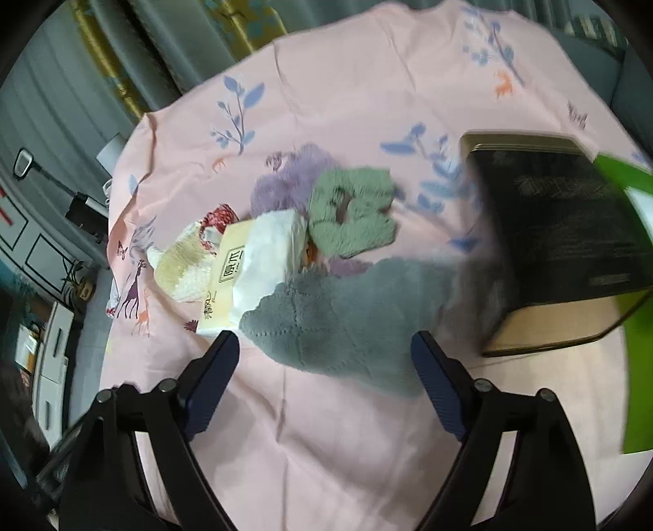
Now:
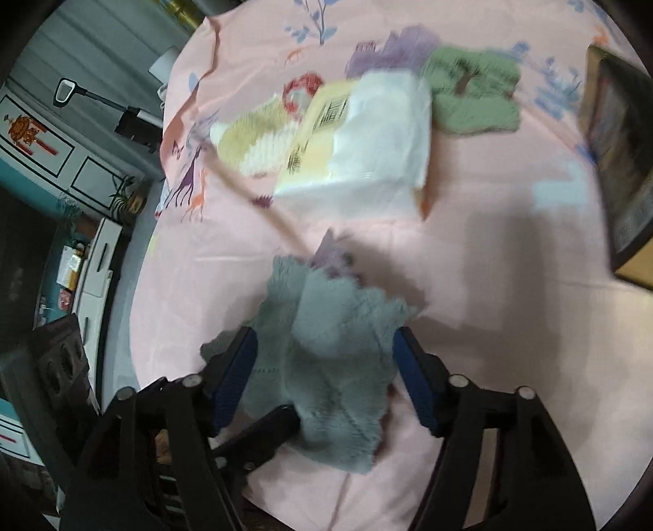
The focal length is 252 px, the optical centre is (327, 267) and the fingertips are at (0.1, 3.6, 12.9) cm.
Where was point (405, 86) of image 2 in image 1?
[286, 231]
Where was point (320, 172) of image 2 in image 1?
[225, 321]
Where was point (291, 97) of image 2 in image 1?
[205, 237]
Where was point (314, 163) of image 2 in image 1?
[221, 313]
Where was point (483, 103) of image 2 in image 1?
[359, 225]
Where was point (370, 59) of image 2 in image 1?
[270, 186]
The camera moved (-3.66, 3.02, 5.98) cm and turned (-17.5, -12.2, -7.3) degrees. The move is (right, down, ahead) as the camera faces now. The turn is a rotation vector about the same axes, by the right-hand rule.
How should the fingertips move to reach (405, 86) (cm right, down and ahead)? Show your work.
In image 1: (286, 231)
Lens distortion: too large to triangulate
Depth ≈ 13.4 cm
Right of the camera ≈ 5.4 cm
Down from the camera ≈ -12.4 cm
Offset = (right, down, depth) - fingertips = (5.4, -12.4, 13.4) - (0.1, 3.6, 12.9) = (5.3, -16.0, 0.5) cm
Between the fingers? no
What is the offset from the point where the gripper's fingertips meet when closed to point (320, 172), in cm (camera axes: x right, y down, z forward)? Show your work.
In image 1: (225, 321)
Lens distortion: too large to triangulate
Depth ≈ 13.7 cm
Right of the camera ≈ -0.4 cm
Down from the camera ≈ -5.4 cm
Offset = (right, down, depth) - fingertips = (-0.4, -5.4, 13.7) - (0.1, 3.6, 12.9) = (-0.5, -9.0, 0.8) cm
Between the fingers? no
